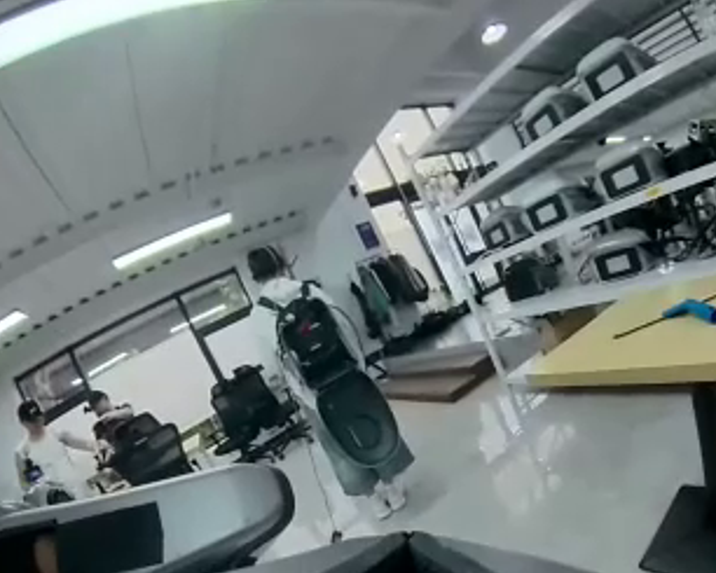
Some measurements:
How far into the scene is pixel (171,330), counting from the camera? Roughly 475.0 centimeters from the viewpoint.
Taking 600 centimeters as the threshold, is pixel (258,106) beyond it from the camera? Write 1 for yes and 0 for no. 0
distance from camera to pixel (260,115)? Depth: 293.9 centimeters.
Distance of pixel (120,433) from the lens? Pixel (120,433) sits about 220.4 centimeters away.
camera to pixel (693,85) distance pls That's 122.2 centimeters.
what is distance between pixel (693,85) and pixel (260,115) They're about 294.1 centimeters apart.
